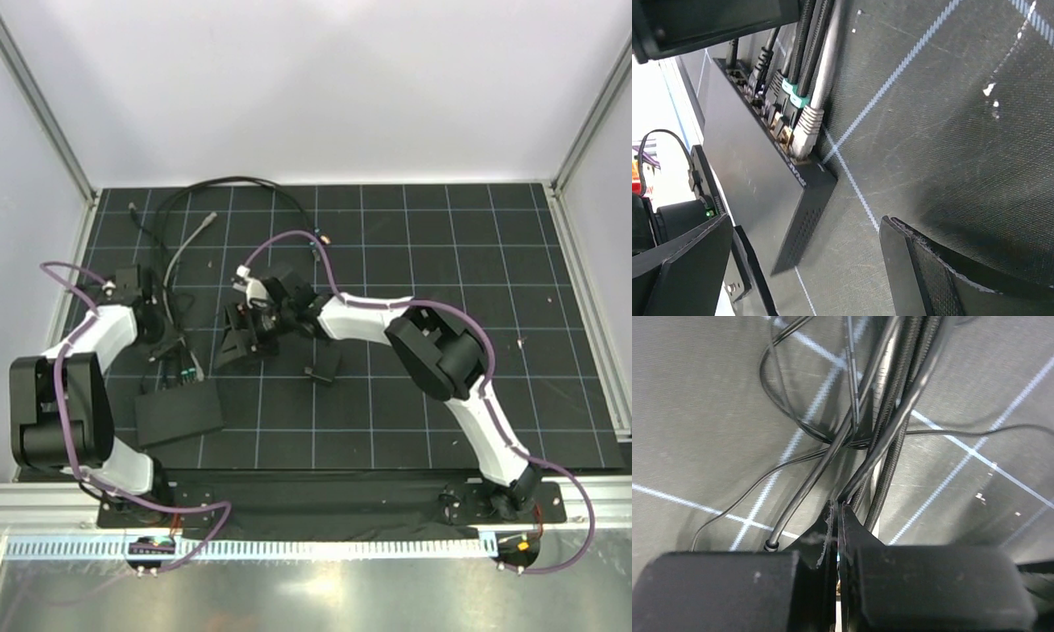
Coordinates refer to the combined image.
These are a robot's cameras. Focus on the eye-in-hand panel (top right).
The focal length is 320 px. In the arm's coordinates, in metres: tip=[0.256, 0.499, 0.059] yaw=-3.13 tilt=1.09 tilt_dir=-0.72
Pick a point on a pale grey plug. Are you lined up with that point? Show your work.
Pale grey plug: at (805, 128)
Where the gripper would land, going straight down: (870, 206)
Error right in the image: about -0.044 m
Error up in the image: about 0.041 m
Image right, in the arm's axes = (cos(yaw), sin(yaw)) = (cos(-3.13), sin(-3.13)) = (-1.000, -0.012)
Image up, in the arm's axes = (-sin(yaw), cos(yaw)) = (0.012, -1.000)
Move = error right * image right + error up * image up = -0.044 * (-1.000, -0.012) + 0.041 * (0.012, -1.000) = (0.044, -0.040) m
New position = tip + move = (0.256, 0.499) + (0.044, -0.040) = (0.300, 0.459) m
Length of the move = sqrt(0.044^2 + (-0.040)^2) = 0.059 m
Lined up (within 0.02 m)? 0.059 >= 0.02, so no
